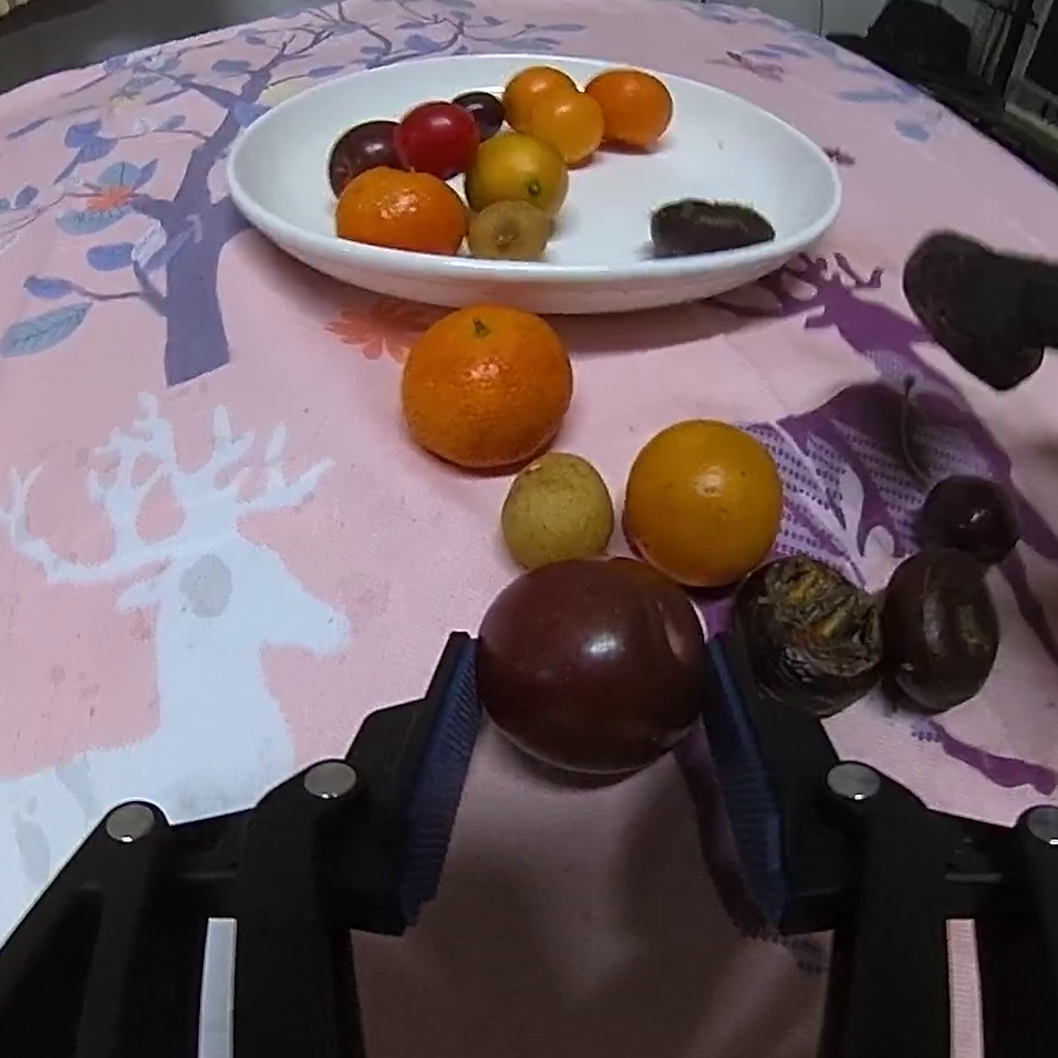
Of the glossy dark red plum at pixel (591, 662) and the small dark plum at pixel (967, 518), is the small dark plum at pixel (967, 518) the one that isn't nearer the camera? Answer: yes
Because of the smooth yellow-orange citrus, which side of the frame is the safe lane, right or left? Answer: left
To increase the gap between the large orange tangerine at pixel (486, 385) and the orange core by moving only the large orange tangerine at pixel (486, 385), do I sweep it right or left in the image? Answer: left
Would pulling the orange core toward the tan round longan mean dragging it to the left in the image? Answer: yes
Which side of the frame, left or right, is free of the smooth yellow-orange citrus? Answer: left
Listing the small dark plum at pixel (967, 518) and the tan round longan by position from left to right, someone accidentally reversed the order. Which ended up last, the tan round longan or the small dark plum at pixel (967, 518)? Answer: the tan round longan
